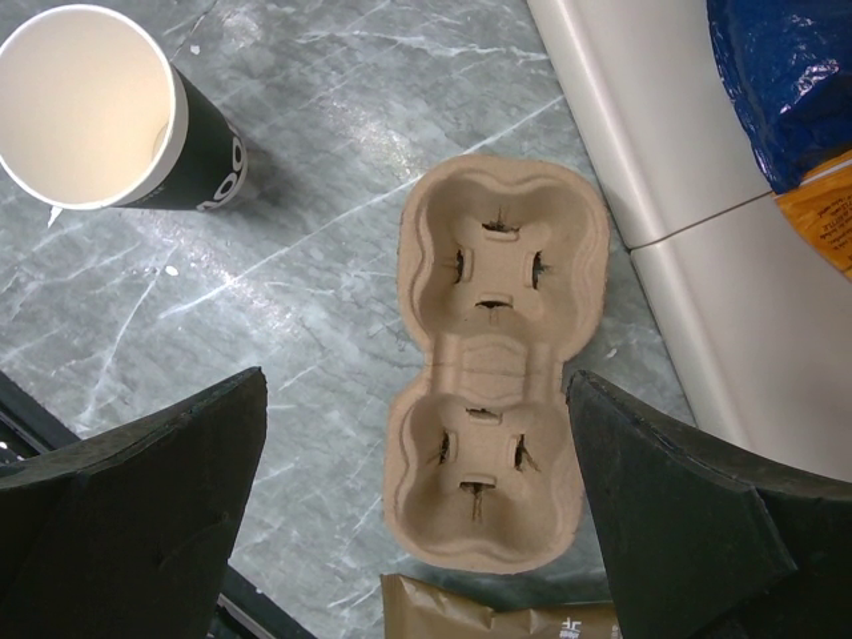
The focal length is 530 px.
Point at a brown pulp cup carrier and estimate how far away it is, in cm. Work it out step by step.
Pixel: (503, 238)
Endpoints: (474, 569), (511, 160)
Size in pixels = √((511 - 474)² + (569 - 160)²) = 411 px
True size ≈ 21.2 cm
Depth = focal length × true size / size in pixels = 530 × 21.2 / 411 = 27.3 cm
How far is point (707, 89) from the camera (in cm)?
28.9
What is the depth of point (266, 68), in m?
0.330
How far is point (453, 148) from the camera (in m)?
0.328
